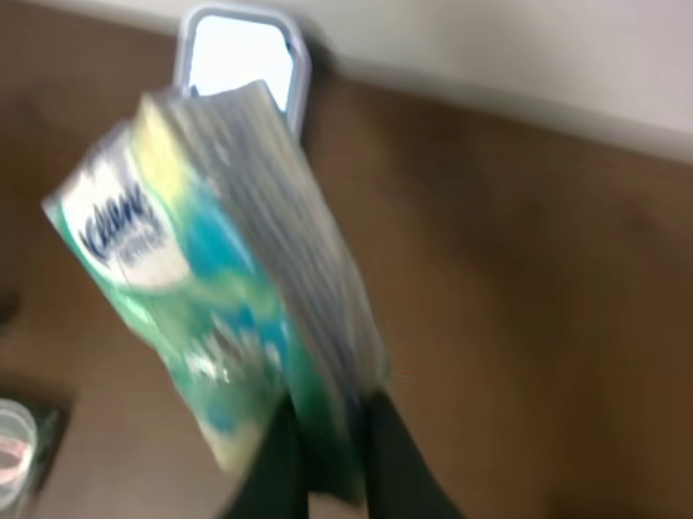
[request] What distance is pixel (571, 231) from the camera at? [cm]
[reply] Around 42.9 centimetres.
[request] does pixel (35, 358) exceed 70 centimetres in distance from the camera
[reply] No.
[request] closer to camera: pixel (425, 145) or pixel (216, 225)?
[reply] Pixel (216, 225).
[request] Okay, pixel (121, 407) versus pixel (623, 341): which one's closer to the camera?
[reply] Pixel (121, 407).
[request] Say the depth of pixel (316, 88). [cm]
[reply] Around 42.9 centimetres.
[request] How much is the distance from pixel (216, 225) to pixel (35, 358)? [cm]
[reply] Around 35.2 centimetres.
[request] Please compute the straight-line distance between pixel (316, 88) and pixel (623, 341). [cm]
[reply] Around 33.7 centimetres.
